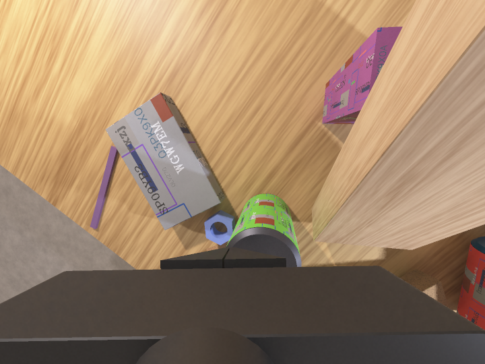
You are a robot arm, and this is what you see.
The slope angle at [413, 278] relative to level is 90 deg.
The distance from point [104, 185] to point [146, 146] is 11 cm.
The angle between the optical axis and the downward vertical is 14 deg.
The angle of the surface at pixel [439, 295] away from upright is 72 deg.
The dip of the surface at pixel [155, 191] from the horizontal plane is 0 deg.
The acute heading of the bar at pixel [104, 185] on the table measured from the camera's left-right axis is 67 deg.
